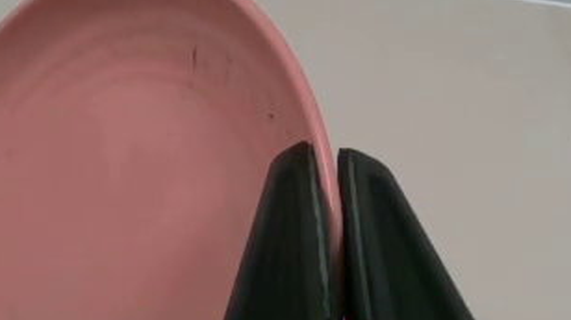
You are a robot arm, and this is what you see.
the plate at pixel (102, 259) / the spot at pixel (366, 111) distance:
42 cm
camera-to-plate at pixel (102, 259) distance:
16 cm
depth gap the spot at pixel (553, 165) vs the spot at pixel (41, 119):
33 cm
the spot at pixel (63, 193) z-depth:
17 cm
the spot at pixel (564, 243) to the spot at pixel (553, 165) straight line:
7 cm
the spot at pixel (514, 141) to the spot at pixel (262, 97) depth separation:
39 cm
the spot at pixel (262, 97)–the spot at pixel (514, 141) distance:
44 cm
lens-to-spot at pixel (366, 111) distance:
56 cm
